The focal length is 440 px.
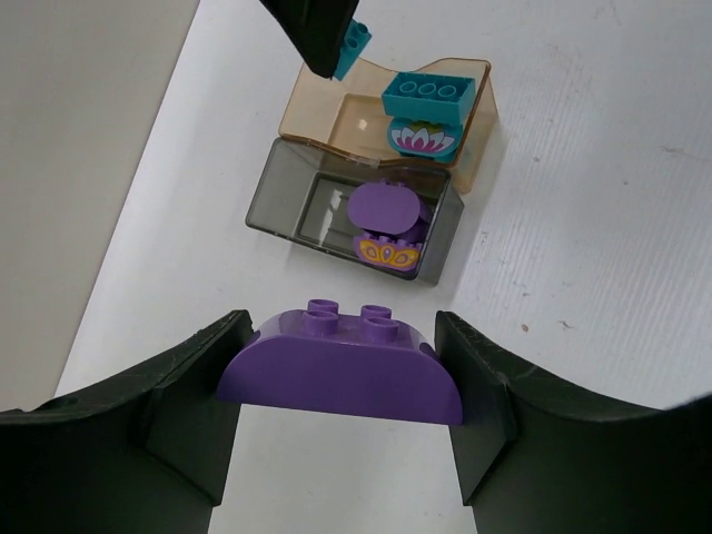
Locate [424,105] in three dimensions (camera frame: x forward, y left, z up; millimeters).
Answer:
(320, -48, 124)

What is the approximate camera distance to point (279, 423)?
0.390 meters

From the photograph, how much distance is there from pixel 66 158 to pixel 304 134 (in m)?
0.281

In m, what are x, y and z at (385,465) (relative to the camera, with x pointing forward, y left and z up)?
(0.343, -0.021, -0.152)

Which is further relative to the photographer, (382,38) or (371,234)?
(382,38)

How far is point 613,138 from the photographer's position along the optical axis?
313 mm

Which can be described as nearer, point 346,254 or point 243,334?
point 243,334

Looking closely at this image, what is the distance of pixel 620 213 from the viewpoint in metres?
0.302

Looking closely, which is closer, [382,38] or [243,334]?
[243,334]

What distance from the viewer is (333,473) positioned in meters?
0.361

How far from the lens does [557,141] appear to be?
0.329 metres

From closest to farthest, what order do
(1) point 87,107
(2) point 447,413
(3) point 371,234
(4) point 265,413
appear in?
(2) point 447,413 → (3) point 371,234 → (4) point 265,413 → (1) point 87,107

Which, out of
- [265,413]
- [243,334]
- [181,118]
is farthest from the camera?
[181,118]

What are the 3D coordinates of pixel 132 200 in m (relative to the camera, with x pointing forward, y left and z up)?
(0.532, 0.278, 0.089)

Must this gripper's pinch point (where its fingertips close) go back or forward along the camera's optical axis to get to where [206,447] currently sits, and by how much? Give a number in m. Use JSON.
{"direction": "back", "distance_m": 0.044}

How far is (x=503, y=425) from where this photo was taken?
0.080m

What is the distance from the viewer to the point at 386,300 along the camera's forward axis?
1.204 ft

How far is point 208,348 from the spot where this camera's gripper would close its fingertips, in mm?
52

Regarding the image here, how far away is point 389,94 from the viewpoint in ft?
1.107

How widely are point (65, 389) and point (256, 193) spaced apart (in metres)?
0.381

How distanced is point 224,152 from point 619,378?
1.397 feet

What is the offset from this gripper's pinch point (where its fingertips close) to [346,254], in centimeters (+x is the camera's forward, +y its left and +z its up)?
(21.6, 0.5, 3.2)

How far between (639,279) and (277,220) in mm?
284

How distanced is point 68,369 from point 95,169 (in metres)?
0.247

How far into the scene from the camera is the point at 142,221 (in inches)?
20.36

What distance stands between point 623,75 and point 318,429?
367 mm

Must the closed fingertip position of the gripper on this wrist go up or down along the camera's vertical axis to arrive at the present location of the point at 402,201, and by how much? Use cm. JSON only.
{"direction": "up", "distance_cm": 7.1}
